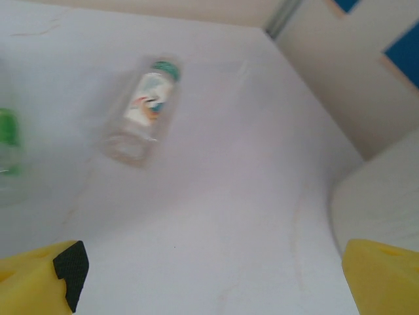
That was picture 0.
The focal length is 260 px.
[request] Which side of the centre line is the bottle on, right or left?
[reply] left
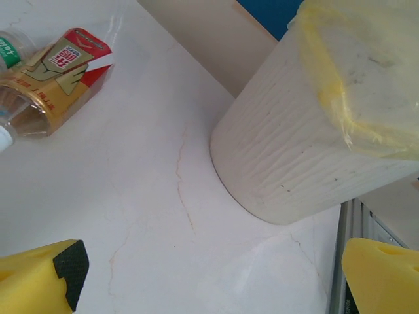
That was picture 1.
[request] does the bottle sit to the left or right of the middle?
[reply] left
